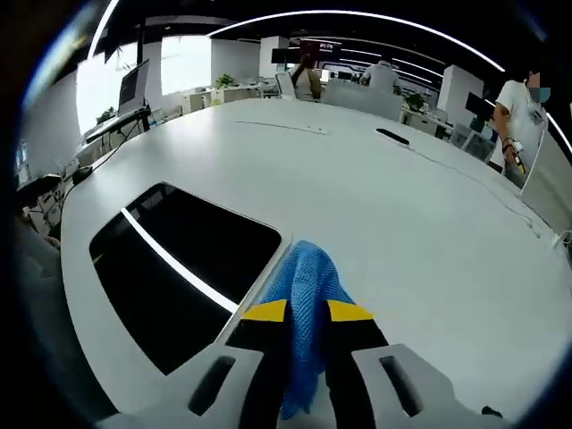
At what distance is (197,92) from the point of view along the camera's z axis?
3.49 m

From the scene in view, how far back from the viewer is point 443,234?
0.19 m

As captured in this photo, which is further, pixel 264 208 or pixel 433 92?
pixel 433 92

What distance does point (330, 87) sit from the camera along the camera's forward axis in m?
0.88

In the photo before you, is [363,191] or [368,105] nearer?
[363,191]

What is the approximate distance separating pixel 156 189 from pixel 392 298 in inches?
12.46

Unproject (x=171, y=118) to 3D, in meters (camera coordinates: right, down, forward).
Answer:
(-3.251, -2.565, 3.604)

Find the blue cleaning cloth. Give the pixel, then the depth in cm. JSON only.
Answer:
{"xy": [306, 277], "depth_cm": 11.3}

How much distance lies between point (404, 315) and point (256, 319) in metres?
0.11

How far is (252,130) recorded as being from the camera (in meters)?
0.44

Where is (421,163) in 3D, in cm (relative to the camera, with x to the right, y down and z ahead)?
(29.5, -12.8, 36.2)

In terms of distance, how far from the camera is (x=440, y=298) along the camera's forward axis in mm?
123

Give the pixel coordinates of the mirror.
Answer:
(174,268)

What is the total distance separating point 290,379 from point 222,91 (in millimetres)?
4331

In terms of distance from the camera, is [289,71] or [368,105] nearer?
[368,105]

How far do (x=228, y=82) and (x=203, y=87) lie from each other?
78.3 centimetres

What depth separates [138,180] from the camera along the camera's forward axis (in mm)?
250

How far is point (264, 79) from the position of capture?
158.39 inches

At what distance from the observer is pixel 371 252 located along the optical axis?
0.16 meters
